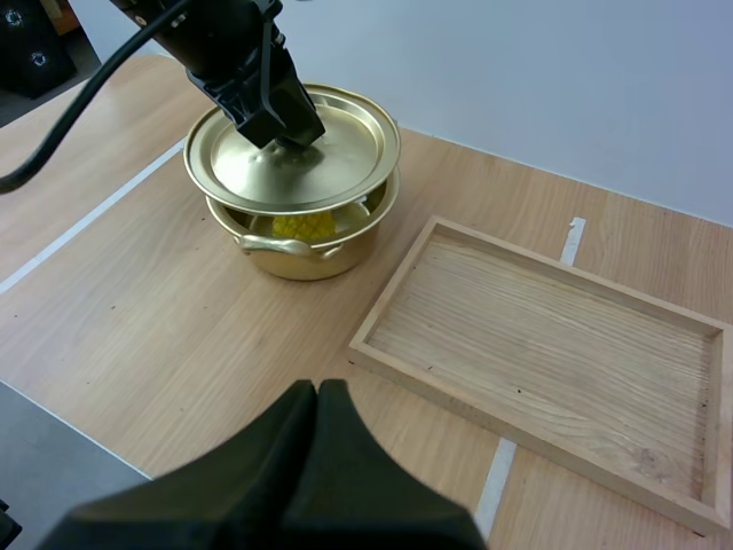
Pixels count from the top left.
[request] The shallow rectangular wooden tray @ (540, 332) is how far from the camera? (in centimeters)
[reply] 36.0 cm.
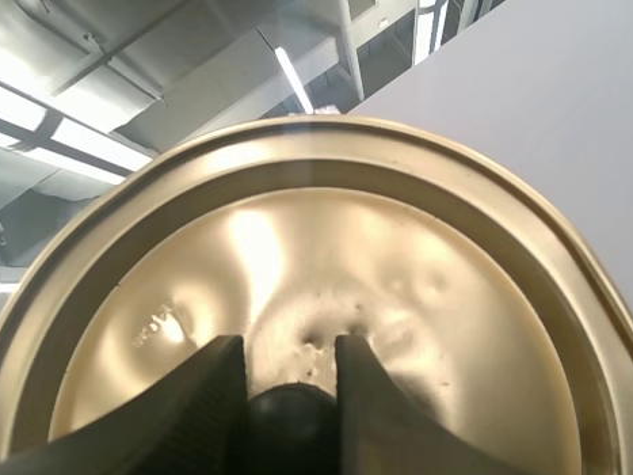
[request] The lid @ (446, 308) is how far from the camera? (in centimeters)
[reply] 13.5 cm.
